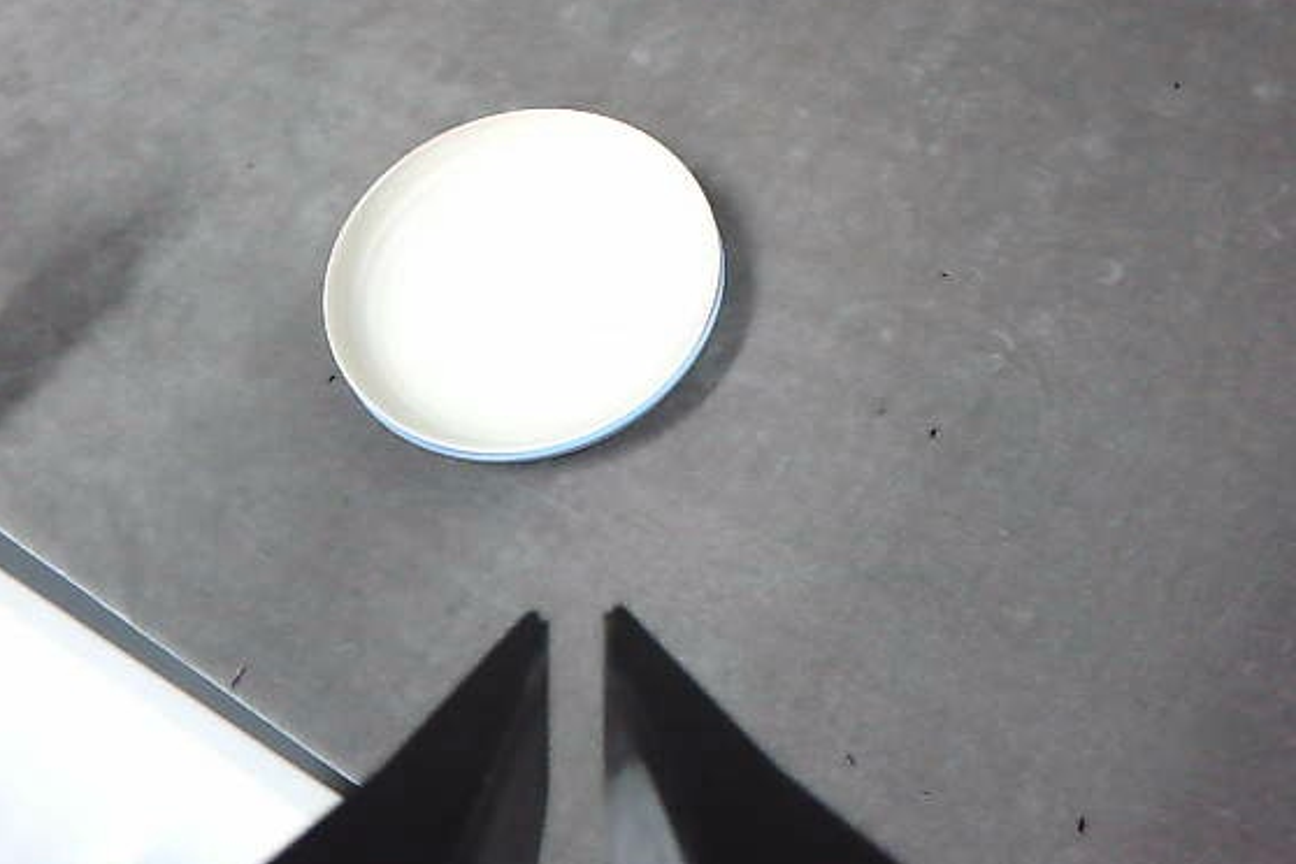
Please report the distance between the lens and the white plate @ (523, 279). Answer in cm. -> 54.6 cm
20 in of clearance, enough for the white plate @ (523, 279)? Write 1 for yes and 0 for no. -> 1
